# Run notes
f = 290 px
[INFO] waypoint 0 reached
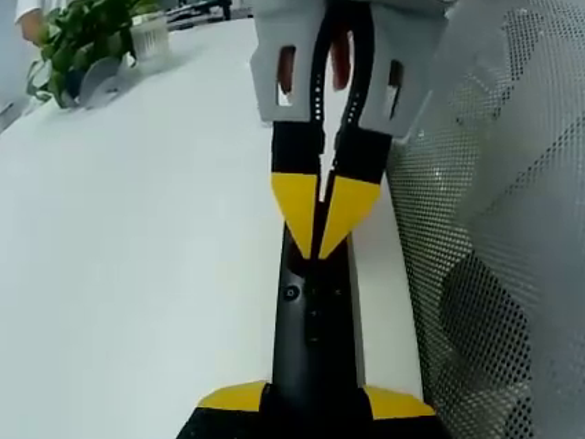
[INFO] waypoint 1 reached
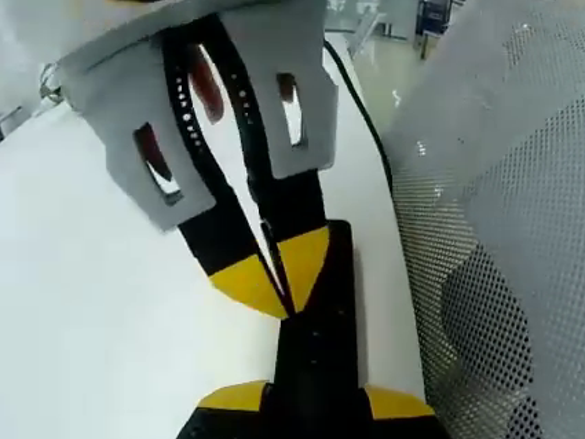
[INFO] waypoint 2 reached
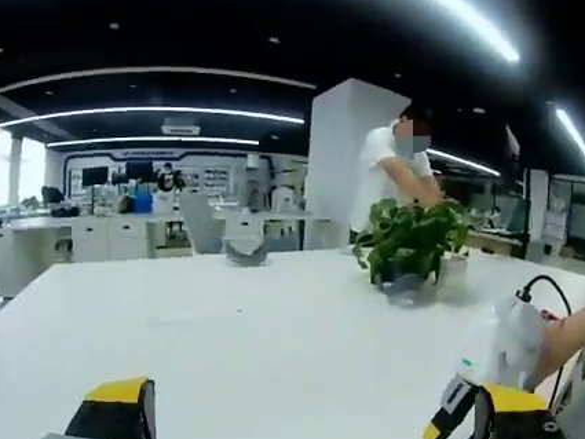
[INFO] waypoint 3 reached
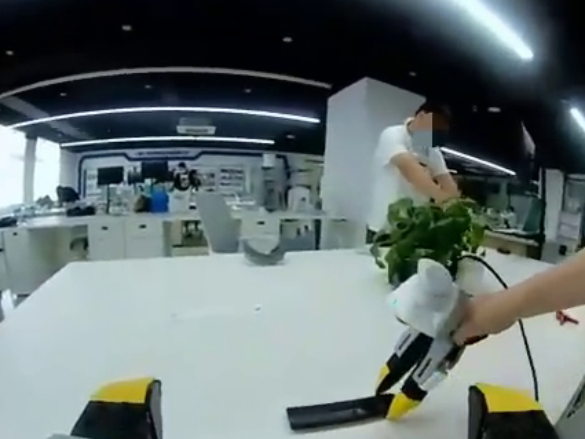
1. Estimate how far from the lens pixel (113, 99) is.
Approx. 353.8 centimeters.
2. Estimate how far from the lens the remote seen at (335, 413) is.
Approx. 30.1 centimeters.
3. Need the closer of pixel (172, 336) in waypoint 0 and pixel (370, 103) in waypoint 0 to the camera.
Pixel (370, 103) in waypoint 0.
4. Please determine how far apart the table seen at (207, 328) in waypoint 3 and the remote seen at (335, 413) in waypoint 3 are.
Approx. 33.9 centimeters.
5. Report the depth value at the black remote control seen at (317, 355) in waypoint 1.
Approx. 12.7 centimeters.
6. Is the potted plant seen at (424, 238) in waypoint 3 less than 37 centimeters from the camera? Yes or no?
No.
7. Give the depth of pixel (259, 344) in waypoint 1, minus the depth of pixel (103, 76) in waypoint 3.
-273.5 centimeters.
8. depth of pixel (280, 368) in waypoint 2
Approx. 42.5 centimeters.
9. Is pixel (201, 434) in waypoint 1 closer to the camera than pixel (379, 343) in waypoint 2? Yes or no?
Yes.
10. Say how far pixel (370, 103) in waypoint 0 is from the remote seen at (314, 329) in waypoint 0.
Approx. 10.7 centimeters.
